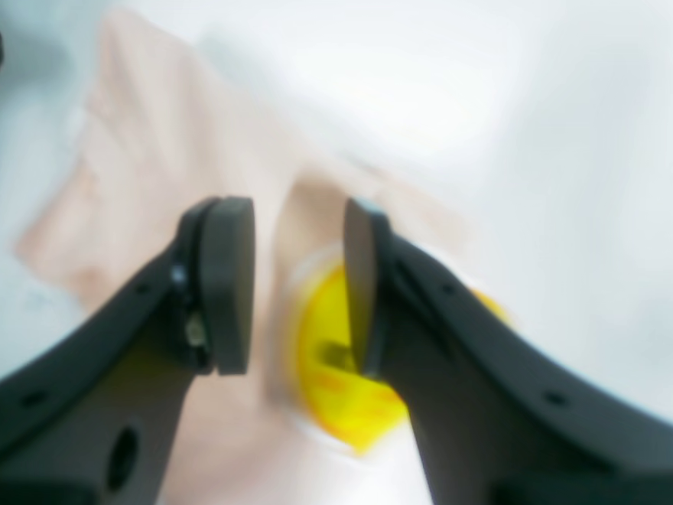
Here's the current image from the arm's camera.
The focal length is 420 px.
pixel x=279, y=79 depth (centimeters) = 28.0
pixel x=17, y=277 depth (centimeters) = 27.0
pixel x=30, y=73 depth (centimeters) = 27.7
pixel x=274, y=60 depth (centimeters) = 28.0
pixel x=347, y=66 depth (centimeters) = 27.8
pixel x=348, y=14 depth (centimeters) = 27.7
